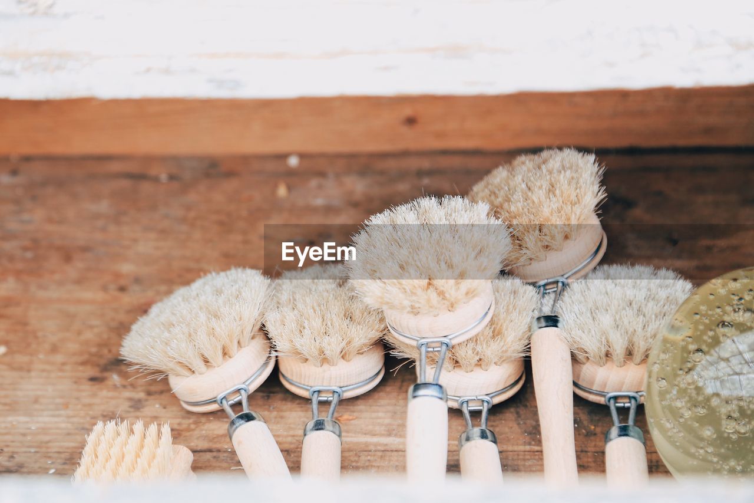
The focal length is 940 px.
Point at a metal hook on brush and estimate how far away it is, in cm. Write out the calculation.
Position in the image: (330, 416)
Edge pixels: (322, 430), (326, 386)
Apparent span = √((326 - 322)² + (430 - 386)²) = 44 px
Physical span ≈ 2.0 cm
Distance from the camera = focal length · physical span / apparent span = 940 · 2.0 / 44 = 42.7 cm
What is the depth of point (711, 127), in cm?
57.8
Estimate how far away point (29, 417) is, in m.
0.458
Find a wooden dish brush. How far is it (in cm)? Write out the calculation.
Position in the image: (549, 264)
Edge pixels: (545, 151), (559, 484)
Apparent span = √((559 - 545)² + (484 - 151)²) = 333 px
Physical span ≈ 15.7 cm
Distance from the camera = focal length · physical span / apparent span = 940 · 15.7 / 333 = 44.3 cm
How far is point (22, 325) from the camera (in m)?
0.520
